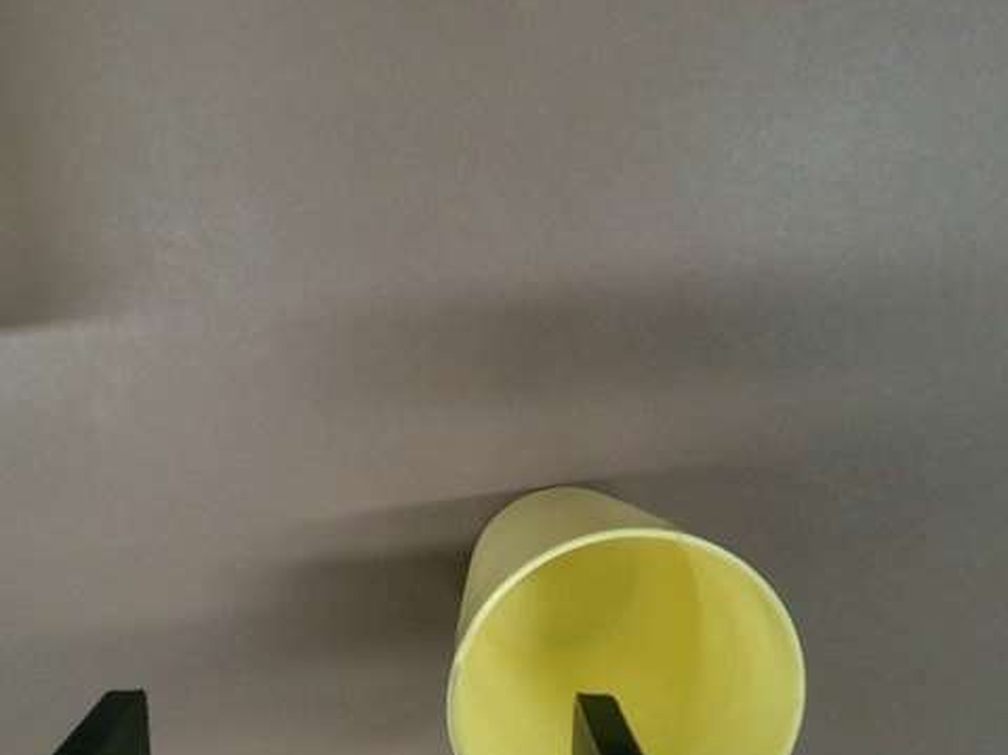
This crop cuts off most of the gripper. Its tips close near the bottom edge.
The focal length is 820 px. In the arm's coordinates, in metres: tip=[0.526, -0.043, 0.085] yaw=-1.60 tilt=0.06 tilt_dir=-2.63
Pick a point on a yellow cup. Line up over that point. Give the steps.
Yellow cup: pixel (594, 596)
Going straight down, the gripper lands at: (368, 605)
Gap right in the image: about 0.069 m
Gap up in the image: about 0.003 m
Image right, in the arm's axes = (cos(yaw), sin(yaw)) = (cos(-1.60), sin(-1.60)) = (-0.029, -1.000)
Image up, in the arm's axes = (-sin(yaw), cos(yaw)) = (1.000, -0.029)
Move = gap right * image right + gap up * image up = 0.069 * (-0.029, -1.000) + 0.003 * (1.000, -0.029) = (0.001, -0.069) m
Target = tip + move = (0.526, -0.043) + (0.001, -0.069) = (0.527, -0.112) m
Distance to move = sqrt(0.001^2 + (-0.069)^2) = 0.069 m
Lined up to begin with (within 0.02 m)? 0.069 >= 0.02, so no
